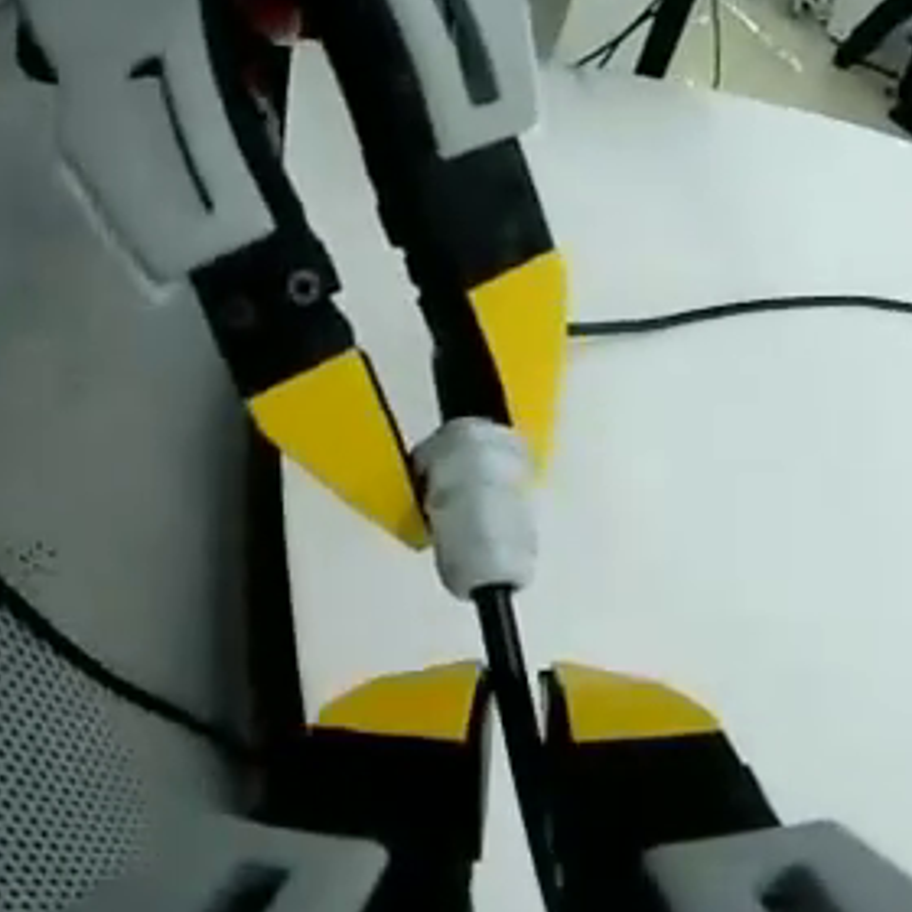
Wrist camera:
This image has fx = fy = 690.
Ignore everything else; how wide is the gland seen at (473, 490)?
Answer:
That'd be about 1.9 centimeters.
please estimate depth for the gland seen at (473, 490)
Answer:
Close to 11.8 centimeters.
